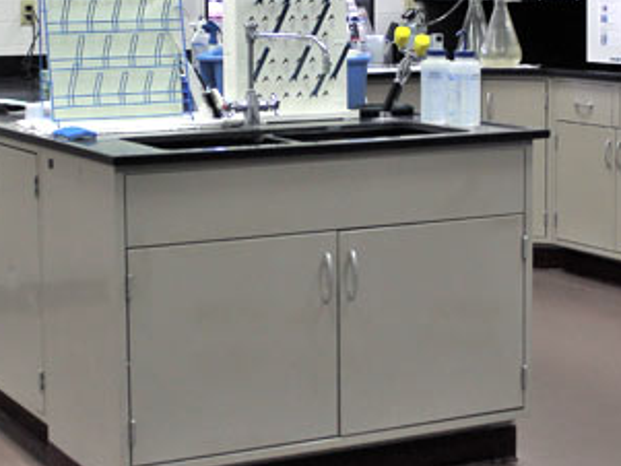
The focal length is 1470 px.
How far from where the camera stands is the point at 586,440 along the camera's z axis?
4257 mm

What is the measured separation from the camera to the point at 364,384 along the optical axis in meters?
3.81

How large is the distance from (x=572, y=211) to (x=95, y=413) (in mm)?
3339

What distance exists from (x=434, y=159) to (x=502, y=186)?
236 mm

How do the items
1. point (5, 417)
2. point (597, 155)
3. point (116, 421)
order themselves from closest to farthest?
1. point (116, 421)
2. point (5, 417)
3. point (597, 155)

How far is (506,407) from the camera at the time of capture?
403cm

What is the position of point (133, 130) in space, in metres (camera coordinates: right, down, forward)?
(-0.48, -0.28, 4.01)

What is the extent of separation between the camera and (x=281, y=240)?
144 inches

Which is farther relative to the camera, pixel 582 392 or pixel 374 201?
pixel 582 392

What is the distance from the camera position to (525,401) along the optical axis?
13.3 feet

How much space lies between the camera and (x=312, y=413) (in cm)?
375

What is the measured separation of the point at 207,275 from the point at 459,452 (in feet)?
3.05

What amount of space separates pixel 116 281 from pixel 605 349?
2.36 m

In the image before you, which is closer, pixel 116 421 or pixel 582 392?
pixel 116 421

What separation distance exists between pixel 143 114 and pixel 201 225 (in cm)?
89

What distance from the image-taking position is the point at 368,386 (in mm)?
3818

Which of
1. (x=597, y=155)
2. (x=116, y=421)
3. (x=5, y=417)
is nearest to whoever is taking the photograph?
(x=116, y=421)

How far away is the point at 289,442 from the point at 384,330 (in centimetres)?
37

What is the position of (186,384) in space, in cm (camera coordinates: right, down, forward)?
(-30, 36, 360)

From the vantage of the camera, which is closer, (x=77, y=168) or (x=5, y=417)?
(x=77, y=168)

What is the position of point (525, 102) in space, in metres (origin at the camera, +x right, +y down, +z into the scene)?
(0.98, -0.60, 6.69)

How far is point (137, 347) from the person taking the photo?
3.53 meters

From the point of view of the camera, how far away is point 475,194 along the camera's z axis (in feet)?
12.9
